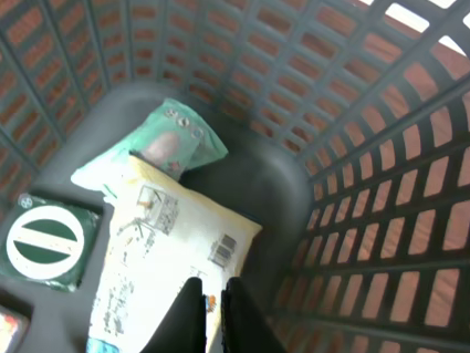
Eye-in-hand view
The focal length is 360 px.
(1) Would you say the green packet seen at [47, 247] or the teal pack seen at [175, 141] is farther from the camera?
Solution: teal pack
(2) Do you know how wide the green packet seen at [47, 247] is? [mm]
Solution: 63
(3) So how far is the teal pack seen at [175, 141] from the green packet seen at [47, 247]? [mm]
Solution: 136
